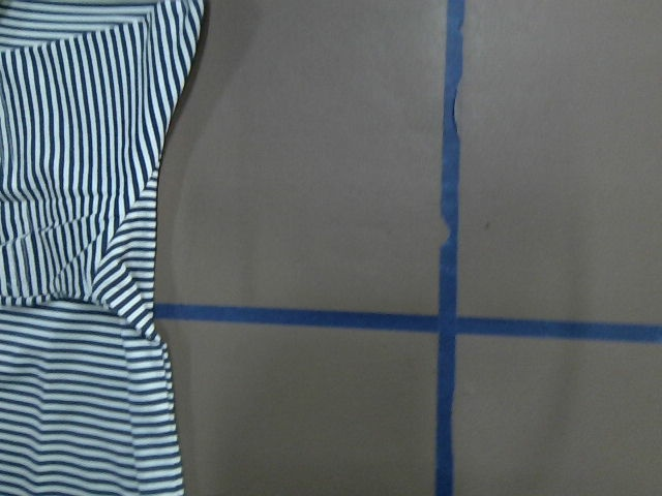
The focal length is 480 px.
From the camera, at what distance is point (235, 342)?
0.909 feet

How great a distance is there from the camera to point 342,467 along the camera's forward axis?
0.263 metres

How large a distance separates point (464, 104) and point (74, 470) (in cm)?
31.6

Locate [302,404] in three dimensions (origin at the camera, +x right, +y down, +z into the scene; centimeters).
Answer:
(-1.7, 8.9, 26.9)

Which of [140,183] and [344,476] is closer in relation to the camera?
[344,476]

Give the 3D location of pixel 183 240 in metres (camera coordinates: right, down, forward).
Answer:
(-0.089, -0.004, 0.287)

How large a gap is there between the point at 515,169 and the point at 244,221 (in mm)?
155

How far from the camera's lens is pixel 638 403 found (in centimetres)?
24.5

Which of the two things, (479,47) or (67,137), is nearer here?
(479,47)

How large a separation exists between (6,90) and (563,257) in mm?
364

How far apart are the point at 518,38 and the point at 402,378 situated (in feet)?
0.651

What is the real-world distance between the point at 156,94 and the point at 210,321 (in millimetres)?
143

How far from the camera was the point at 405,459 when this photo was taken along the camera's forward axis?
0.854 feet

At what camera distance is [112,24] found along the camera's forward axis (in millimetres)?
306

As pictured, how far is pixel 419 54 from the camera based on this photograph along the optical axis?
0.273 m

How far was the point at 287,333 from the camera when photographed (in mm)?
273

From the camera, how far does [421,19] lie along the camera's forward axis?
0.274m

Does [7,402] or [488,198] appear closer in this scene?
[488,198]

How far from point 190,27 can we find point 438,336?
236 mm

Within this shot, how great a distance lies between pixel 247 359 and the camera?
275 mm

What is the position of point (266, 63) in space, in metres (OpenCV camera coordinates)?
(-0.039, -0.110, 0.287)
